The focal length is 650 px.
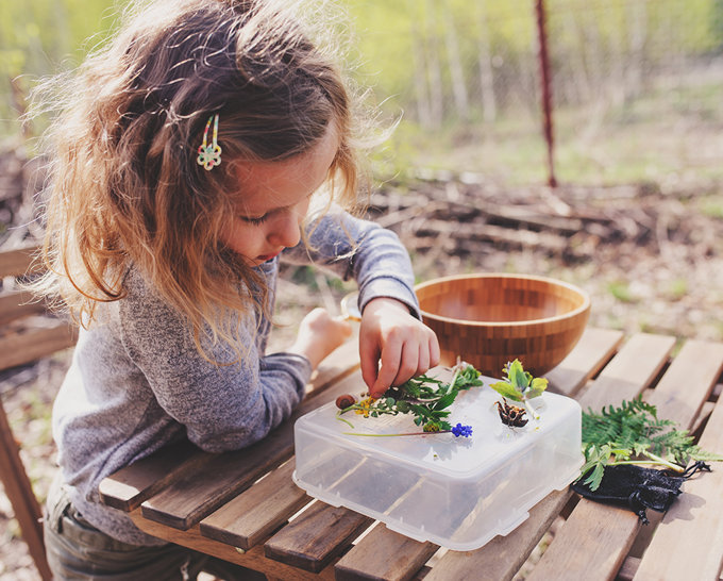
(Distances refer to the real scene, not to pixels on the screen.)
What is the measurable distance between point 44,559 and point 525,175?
14.4ft

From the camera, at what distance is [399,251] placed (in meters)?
1.25

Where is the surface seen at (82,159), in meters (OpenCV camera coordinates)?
(-0.37, -0.17, 0.86)

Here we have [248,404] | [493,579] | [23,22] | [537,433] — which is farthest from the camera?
[23,22]

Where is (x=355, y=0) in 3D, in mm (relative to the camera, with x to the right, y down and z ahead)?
(-58, -2863, 6418)

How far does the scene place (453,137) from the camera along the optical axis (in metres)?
6.77

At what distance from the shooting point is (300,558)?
0.73 m

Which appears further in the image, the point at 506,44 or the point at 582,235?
the point at 506,44

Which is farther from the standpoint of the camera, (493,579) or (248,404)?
(248,404)

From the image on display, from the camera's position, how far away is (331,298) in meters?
3.09

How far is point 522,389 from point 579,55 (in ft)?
23.6

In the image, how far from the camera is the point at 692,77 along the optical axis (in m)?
6.27

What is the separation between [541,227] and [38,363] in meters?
2.55

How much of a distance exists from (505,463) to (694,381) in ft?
1.86

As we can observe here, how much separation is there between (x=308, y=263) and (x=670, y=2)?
6.90 metres

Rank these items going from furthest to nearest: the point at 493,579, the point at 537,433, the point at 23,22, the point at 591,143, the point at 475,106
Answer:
the point at 23,22, the point at 475,106, the point at 591,143, the point at 537,433, the point at 493,579

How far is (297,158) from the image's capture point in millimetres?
826

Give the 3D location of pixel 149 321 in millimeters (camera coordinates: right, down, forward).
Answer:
(-288, 43, 882)

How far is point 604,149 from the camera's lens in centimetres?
558

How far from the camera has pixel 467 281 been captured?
47.9 inches

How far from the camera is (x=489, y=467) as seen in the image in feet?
2.36

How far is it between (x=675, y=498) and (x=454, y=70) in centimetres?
712

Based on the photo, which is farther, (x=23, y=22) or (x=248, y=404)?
(x=23, y=22)
